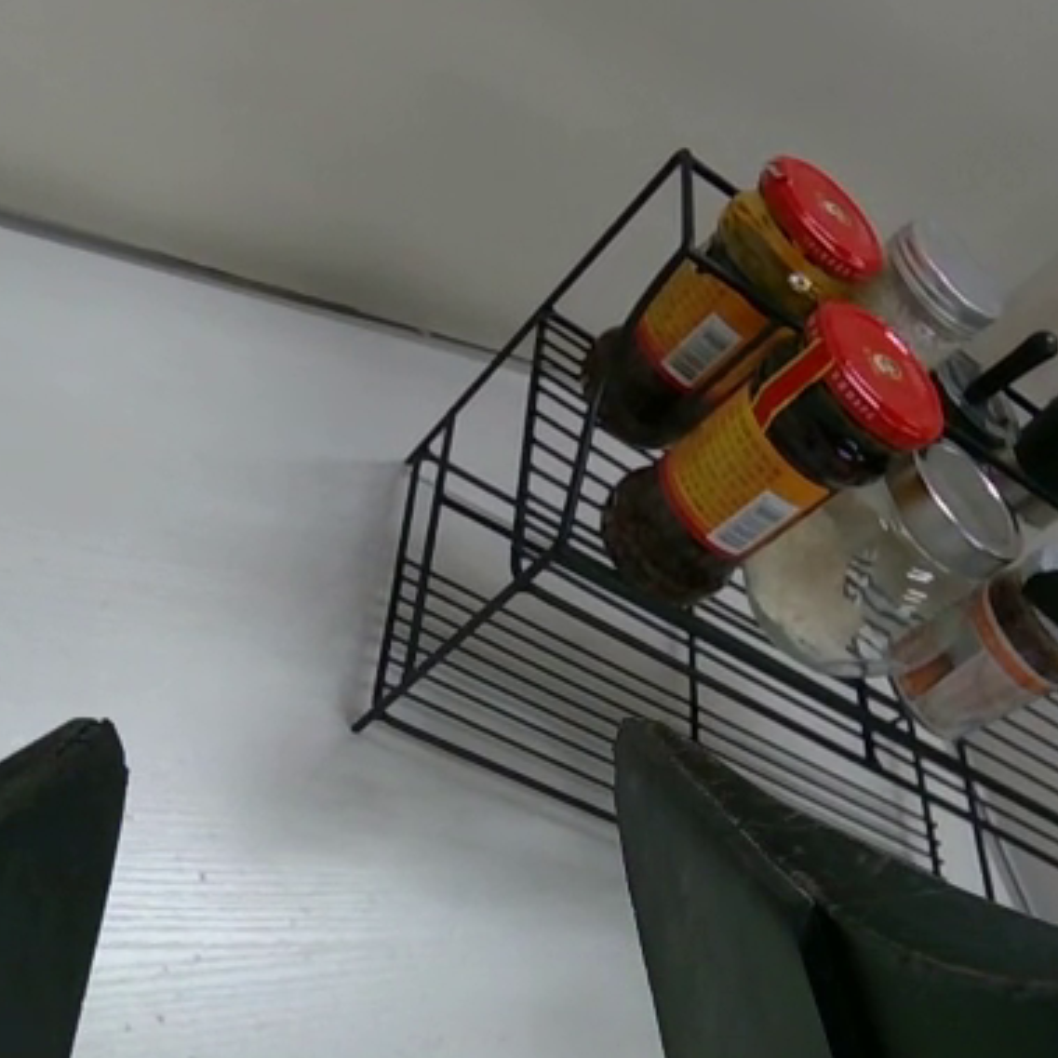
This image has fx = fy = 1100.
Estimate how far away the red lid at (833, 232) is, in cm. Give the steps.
True size ≈ 6.4 cm
Edge pixels: (766, 165), (875, 273)
Size in pixels = √((875 − 766)² + (273 − 165)²) = 153 px
Distance from the camera = focal length × true size / size in pixels = 1100 × 6.4 / 153 = 46.0 cm
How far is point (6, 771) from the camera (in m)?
0.120
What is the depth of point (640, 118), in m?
0.643
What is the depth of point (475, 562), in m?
0.650
